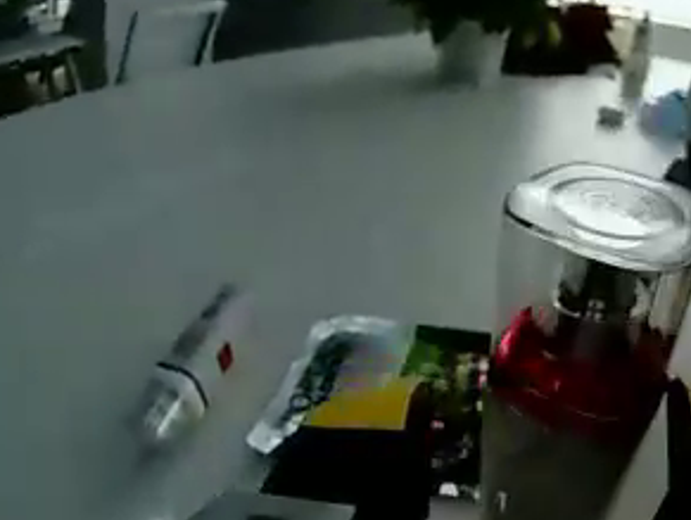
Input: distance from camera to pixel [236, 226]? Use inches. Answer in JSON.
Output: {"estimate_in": 17.4}
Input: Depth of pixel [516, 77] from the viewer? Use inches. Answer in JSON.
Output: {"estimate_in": 39.1}
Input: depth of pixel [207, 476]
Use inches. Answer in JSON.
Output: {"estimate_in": 9.0}
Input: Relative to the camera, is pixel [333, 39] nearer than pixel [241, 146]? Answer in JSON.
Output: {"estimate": false}
